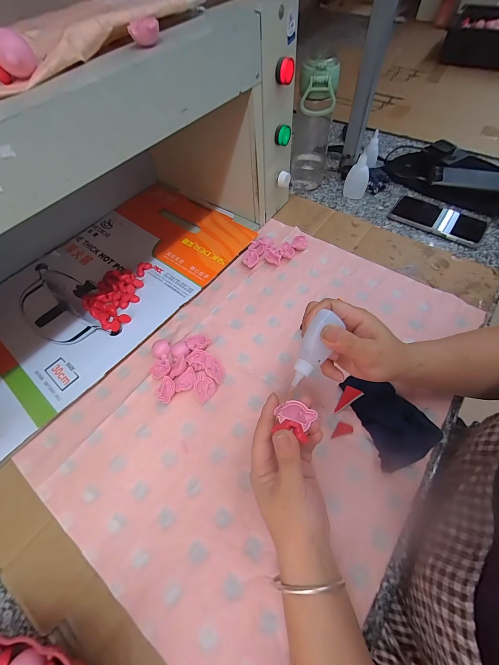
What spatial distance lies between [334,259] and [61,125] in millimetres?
403

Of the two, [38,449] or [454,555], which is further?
[38,449]

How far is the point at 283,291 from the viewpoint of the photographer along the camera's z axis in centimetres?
45.1

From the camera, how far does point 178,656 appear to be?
24.2 cm

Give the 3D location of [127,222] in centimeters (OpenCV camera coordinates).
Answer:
(-24.6, -22.3, 55.1)

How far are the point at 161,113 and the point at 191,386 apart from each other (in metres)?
0.304

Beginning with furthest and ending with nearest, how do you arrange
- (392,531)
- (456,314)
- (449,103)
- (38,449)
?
(449,103) → (456,314) → (38,449) → (392,531)

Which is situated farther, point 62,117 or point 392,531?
point 392,531

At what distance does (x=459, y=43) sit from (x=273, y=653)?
4.386 ft

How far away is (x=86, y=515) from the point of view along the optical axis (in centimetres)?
30.3

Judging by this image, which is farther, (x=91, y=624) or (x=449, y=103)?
(x=449, y=103)

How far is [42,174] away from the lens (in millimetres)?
222

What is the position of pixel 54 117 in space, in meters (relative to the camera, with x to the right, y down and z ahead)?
(-0.152, -0.167, 0.212)

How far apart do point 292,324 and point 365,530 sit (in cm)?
26.4

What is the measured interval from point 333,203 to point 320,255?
0.532 feet

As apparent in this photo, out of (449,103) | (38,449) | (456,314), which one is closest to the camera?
(38,449)

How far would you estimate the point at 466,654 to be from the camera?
0.577 feet

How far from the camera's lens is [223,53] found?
0.300 metres

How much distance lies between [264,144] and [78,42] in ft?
0.854

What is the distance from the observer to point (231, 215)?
54.1 centimetres

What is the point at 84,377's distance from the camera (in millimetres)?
375

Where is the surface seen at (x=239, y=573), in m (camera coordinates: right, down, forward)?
(-0.010, 0.238, 0.268)

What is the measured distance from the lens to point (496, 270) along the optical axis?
0.451 m
